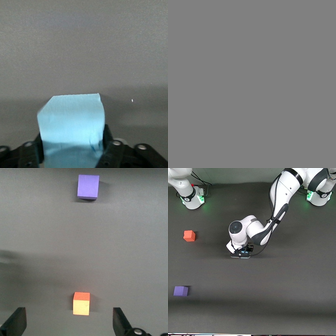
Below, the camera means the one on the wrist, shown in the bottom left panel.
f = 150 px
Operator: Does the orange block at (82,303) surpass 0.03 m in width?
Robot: Yes.
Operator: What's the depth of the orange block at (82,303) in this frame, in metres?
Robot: 0.541
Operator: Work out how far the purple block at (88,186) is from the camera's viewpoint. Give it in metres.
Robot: 0.434
